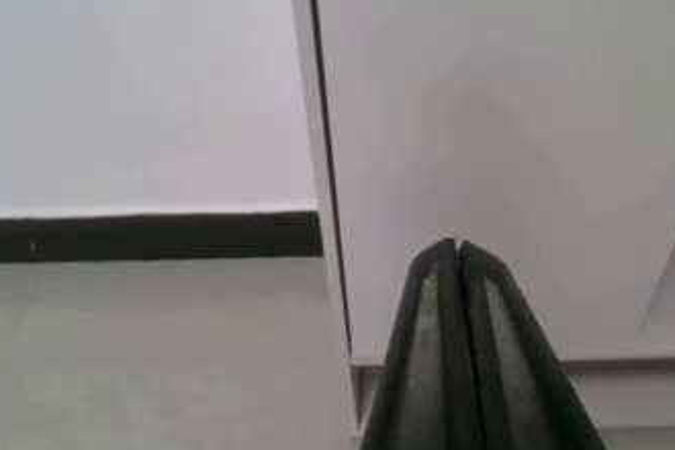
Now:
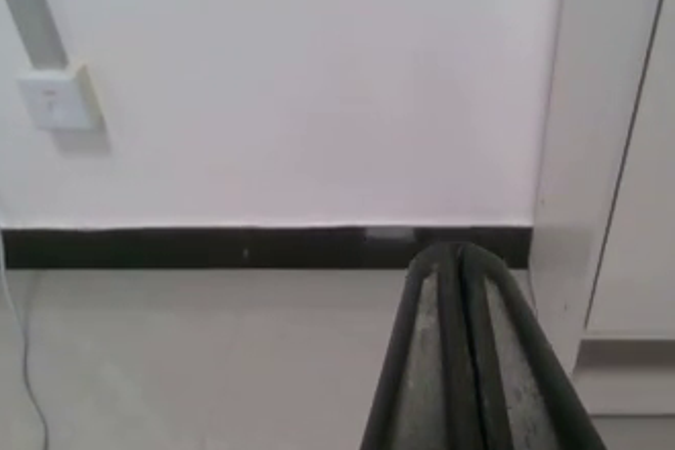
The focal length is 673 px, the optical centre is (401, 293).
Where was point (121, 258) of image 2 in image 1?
out of view
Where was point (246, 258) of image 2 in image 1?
[25, 253]
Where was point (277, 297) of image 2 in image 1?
[60, 297]
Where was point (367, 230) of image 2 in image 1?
[156, 219]
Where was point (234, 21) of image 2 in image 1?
out of view
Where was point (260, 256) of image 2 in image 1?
[41, 251]
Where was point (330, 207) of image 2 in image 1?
[109, 195]
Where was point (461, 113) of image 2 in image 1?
[234, 88]
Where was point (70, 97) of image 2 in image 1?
out of view
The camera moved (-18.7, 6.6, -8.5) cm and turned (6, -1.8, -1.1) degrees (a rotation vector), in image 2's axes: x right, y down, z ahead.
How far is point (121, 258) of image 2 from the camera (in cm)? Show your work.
Match in image 1: out of view, so can't triangulate
Estimated depth ≈ 79.5 cm
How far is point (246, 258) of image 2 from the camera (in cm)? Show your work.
Match in image 1: (25, 253)
Lens distortion: small
With the camera's turn undone = (25, 253) rotated by (-6, 1.8, 1.1) degrees = (53, 317)
Shift in x = 53 - 246 = -193 px
Pixels from centre = 53 - 401 = -348 px
Depth = (focal length · move right - pixels from centre · move ahead) / shift = (673 · (-18.7) - (-348) · (-8.5)) / (-193) = (-12585.1 - 2958) / (-193) = -15543.1 / (-193) = 80.5 cm
